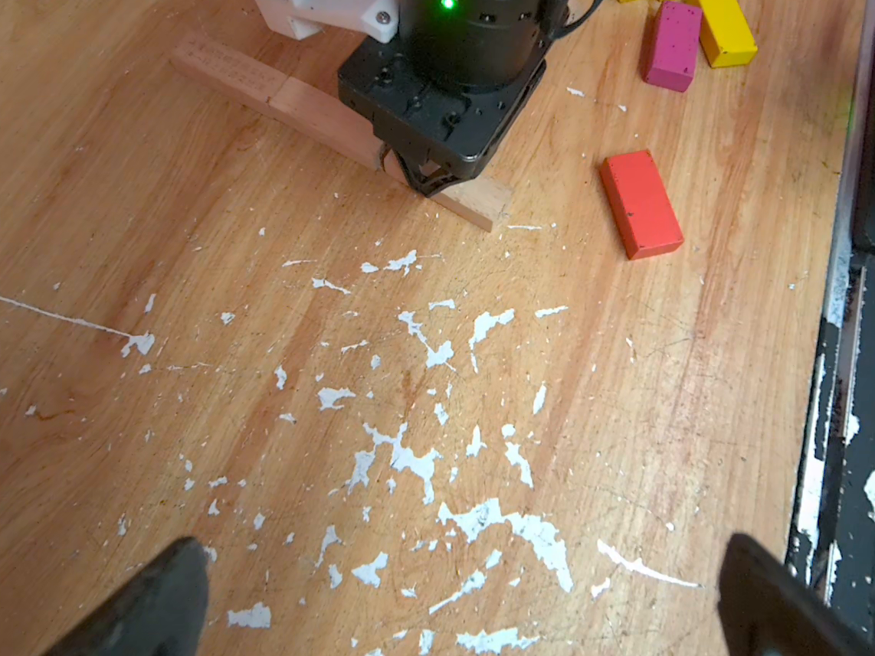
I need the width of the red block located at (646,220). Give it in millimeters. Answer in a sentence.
The true width of the red block located at (646,220) is 33 millimeters.
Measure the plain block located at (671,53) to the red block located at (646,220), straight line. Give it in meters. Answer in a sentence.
A straight line from the plain block located at (671,53) to the red block located at (646,220) would be 0.123 meters long.
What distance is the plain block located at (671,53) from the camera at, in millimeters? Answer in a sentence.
Relative to the camera, the plain block located at (671,53) sits at a depth of 351 millimeters.
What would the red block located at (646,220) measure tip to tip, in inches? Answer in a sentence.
The actual length of the red block located at (646,220) is close to 2.4 inches.
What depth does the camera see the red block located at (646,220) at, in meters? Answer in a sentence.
The range from the camera to the red block located at (646,220) is 0.305 meters.
